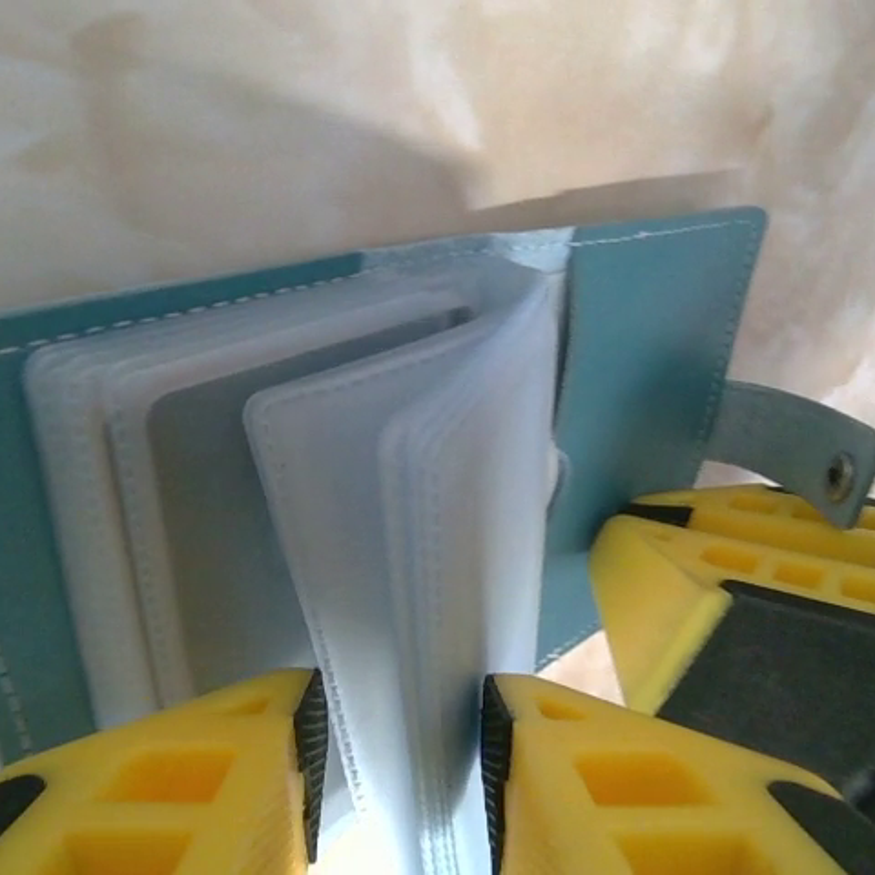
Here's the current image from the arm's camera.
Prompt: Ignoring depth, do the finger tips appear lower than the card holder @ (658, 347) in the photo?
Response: Yes.

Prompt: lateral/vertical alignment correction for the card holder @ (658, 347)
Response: 53 mm right and 25 mm up, roughly.

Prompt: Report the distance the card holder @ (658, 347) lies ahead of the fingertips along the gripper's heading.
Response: Estimated 74 mm.

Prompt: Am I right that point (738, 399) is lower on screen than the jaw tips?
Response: No.

